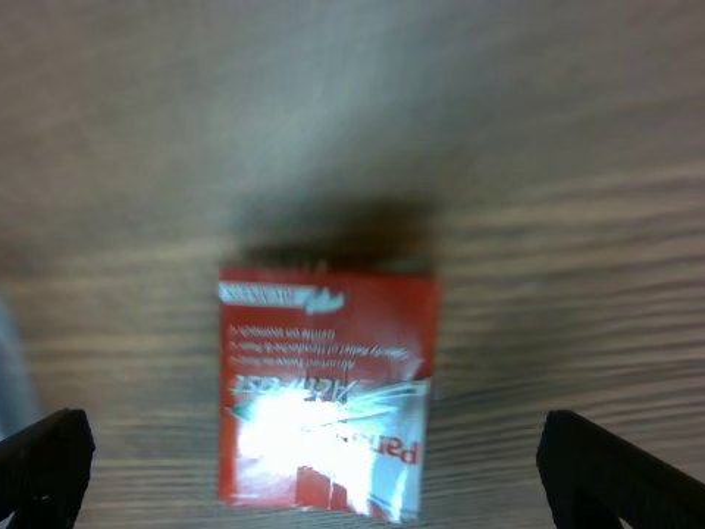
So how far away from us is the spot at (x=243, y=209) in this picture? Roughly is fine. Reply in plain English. The spot at (x=243, y=209) lies at roughly 19 cm from the camera.
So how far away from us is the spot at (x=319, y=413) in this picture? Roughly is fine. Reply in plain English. The spot at (x=319, y=413) lies at roughly 16 cm from the camera.
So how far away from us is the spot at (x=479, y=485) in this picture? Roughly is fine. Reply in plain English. The spot at (x=479, y=485) lies at roughly 21 cm from the camera.
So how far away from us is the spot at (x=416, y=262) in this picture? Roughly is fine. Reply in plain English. The spot at (x=416, y=262) lies at roughly 19 cm from the camera.
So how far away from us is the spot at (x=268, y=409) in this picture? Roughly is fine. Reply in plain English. The spot at (x=268, y=409) lies at roughly 16 cm from the camera.
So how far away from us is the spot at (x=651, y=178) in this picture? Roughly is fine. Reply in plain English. The spot at (x=651, y=178) lies at roughly 19 cm from the camera.
